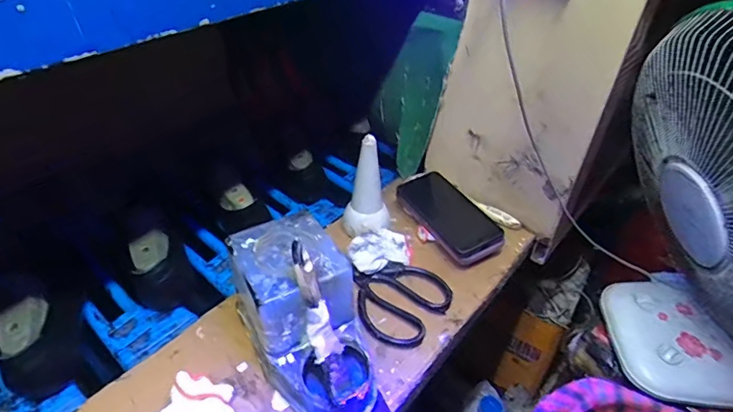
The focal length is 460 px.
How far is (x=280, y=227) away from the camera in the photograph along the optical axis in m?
0.490

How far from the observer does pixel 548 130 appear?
0.575 metres

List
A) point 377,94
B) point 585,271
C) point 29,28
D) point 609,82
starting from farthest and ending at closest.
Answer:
1. point 585,271
2. point 377,94
3. point 609,82
4. point 29,28

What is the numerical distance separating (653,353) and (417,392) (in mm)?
416

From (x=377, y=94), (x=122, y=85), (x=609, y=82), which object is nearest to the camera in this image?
(x=609, y=82)

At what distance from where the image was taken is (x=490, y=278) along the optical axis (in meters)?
0.598

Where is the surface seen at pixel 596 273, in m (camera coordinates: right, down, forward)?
(0.540, 0.159, 1.075)

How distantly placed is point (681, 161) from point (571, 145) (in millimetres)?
115

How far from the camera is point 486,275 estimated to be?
59.9 cm

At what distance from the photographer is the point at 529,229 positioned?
673 millimetres

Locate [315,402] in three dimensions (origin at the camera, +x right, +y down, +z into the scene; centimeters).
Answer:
(-4.7, 18.1, 42.2)

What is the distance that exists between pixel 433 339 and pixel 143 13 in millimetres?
418

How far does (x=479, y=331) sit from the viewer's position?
3.585ft

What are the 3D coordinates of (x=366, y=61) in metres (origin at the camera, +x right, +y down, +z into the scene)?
(-0.001, -0.237, 0.751)

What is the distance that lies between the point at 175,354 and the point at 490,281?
386mm

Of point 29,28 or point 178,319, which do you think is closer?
point 29,28

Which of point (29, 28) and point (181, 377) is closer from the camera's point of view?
point (29, 28)

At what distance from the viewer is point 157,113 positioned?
2.195ft

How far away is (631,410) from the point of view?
221 mm

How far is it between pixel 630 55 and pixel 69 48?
59.3 centimetres

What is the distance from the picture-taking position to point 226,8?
350mm

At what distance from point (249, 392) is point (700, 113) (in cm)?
53.8

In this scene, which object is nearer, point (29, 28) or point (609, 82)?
point (29, 28)
